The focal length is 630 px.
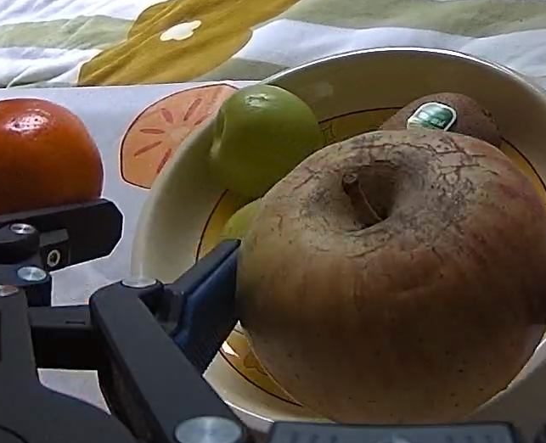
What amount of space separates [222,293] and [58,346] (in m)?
0.04

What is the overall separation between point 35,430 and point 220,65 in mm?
636

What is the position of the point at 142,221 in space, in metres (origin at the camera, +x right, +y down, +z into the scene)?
(-0.060, 0.001, 0.286)

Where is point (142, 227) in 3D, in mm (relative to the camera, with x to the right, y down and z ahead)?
(-59, 4, 284)

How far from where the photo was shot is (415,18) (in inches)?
25.79

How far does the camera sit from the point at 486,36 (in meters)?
0.61

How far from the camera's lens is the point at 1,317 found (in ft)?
0.28

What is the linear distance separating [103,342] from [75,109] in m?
0.37

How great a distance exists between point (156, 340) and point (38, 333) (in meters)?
0.02

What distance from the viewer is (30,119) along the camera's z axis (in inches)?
7.44

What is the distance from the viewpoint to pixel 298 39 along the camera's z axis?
676 mm

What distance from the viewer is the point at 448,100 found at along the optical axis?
262 mm

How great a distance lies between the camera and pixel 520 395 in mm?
204

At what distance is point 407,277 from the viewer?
10.4 cm

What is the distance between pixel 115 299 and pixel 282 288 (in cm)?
3.1

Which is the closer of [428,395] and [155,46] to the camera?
[428,395]

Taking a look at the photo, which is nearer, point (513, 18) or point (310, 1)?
point (513, 18)

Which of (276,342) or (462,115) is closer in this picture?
(276,342)

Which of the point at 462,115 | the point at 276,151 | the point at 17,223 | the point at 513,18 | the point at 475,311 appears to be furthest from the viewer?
the point at 513,18

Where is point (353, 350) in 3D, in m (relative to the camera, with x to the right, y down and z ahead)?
(0.013, 0.022, 0.107)

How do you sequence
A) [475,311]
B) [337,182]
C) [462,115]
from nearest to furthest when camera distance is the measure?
[475,311]
[337,182]
[462,115]

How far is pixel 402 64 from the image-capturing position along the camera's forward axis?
30.5cm

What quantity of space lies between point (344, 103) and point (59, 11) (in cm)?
78.8
